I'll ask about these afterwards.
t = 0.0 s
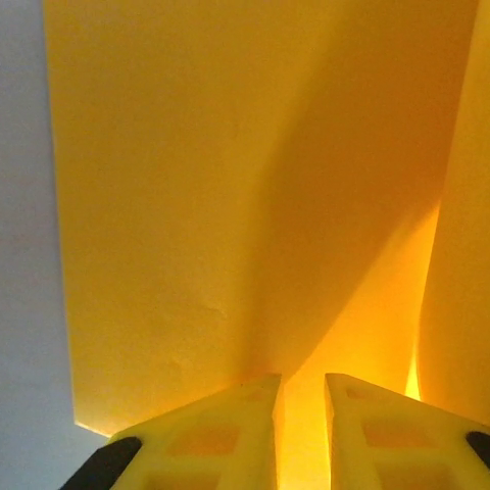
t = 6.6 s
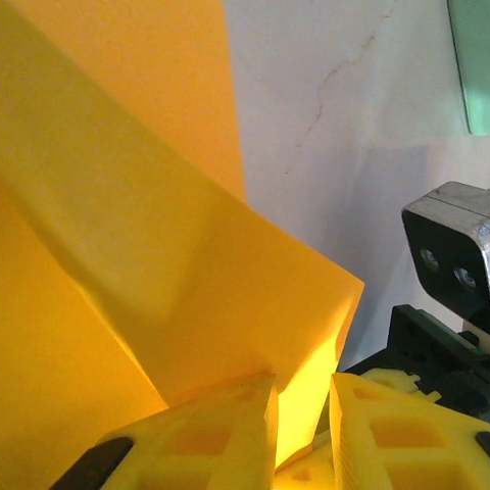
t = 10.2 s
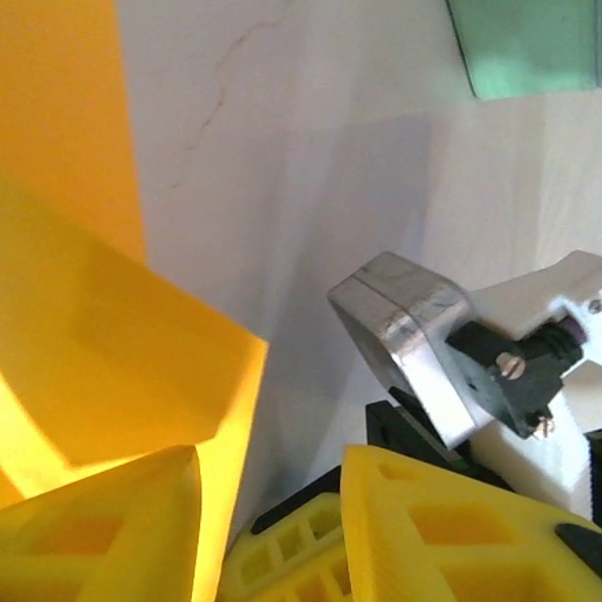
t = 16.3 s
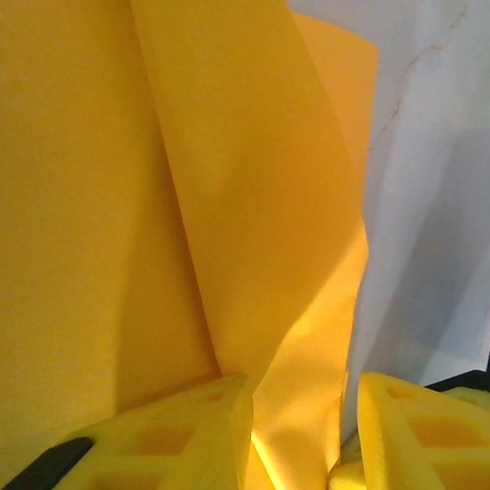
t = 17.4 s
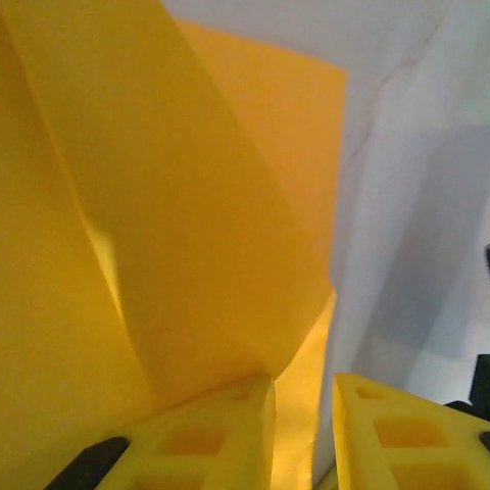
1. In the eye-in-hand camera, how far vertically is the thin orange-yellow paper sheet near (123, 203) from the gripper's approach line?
It's 4.9 centimeters up.
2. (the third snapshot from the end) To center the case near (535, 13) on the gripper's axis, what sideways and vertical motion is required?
15.5 centimeters right and 7.3 centimeters up.
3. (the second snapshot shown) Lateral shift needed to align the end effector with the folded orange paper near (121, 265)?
Probably 3.5 centimeters left.
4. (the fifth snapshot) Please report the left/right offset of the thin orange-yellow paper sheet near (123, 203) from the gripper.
Best guess: 3.0 centimeters left.
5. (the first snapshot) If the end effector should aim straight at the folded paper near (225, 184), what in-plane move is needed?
Needs 1.6 centimeters left and 4.9 centimeters up to point at the folded paper near (225, 184).
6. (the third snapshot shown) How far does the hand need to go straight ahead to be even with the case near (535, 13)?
About 27.6 centimeters.
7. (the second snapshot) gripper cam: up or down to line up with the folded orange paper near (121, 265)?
Nudge it up.
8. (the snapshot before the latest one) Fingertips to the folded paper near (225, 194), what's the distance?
approx 4.9 centimeters
